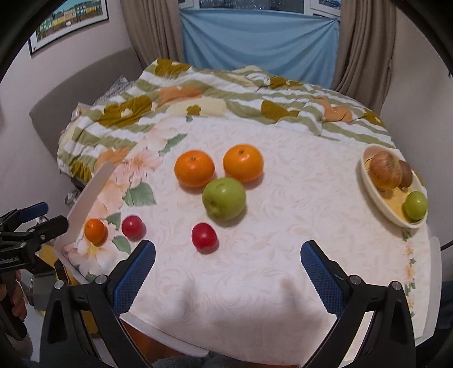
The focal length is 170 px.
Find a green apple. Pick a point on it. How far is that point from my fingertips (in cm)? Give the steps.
Where the fingertips would meet: at (228, 241), depth ≈ 12.9 cm
Green apple: at (224, 196), depth ≈ 19.7 cm
Forward = object depth - fingertip depth = 19.7 - 12.9 = 6.8 cm
Right of the fingertips ≈ -0.5 cm
Down from the fingertips ≈ -3.4 cm
Straight-line distance = √(forward² + right² + down²) = √(6.8² + (-0.5)² + (-3.4)²) = 7.6 cm
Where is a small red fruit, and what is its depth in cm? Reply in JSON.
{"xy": [203, 235], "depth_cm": 19.3}
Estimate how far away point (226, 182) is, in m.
0.20
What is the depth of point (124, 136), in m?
0.70
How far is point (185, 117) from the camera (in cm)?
38.8
